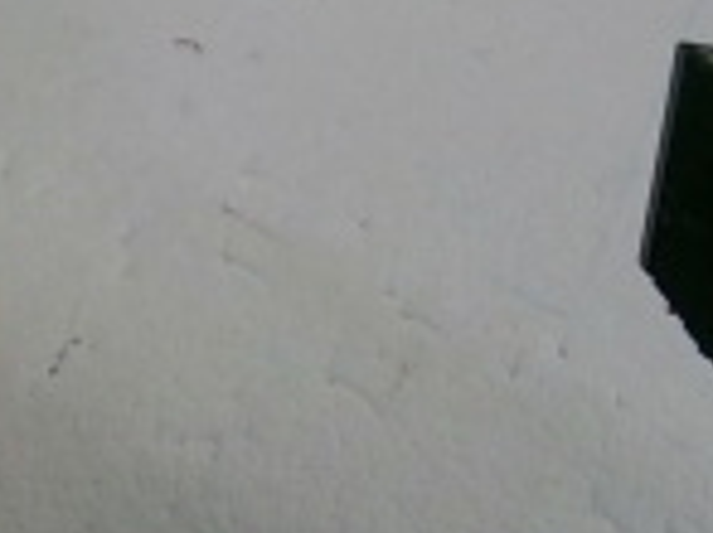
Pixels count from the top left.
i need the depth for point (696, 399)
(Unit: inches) About 7.4 inches from the camera.
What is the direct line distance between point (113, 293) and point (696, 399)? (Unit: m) Roughly 0.099 metres in a straight line.
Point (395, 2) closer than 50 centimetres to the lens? Yes
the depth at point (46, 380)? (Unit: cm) Maybe 16.7 centimetres.
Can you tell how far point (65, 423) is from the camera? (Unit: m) About 0.164 metres.
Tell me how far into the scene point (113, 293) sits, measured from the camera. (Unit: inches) 7.1 inches, roughly.
